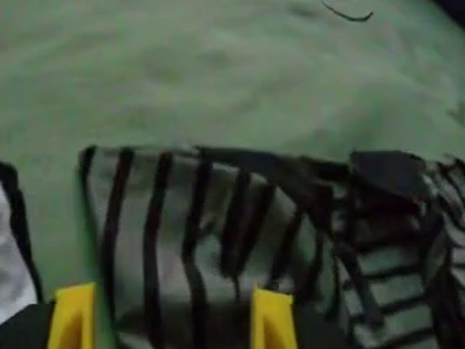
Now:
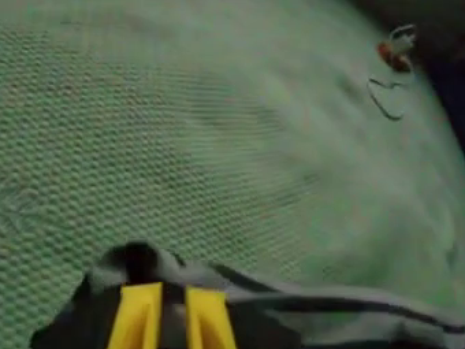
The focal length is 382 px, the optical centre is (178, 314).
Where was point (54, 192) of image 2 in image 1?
[63, 154]
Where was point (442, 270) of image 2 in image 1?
[448, 126]
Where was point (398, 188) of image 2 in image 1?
[376, 72]
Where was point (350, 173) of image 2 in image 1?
[314, 73]
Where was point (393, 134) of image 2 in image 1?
[362, 33]
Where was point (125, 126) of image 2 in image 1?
[102, 103]
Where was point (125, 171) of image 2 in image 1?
[108, 129]
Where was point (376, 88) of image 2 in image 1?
[334, 1]
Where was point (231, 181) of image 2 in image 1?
[194, 110]
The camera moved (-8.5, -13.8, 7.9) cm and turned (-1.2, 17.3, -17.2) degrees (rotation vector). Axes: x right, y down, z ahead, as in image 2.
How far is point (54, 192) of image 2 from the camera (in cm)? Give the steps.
In image 1: (63, 154)
Lens distortion: too large to triangulate
Depth by eye ~ 25.2 cm
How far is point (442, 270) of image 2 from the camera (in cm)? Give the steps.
In image 1: (448, 126)
Lens distortion: too large to triangulate
Depth by eye ~ 60.4 cm
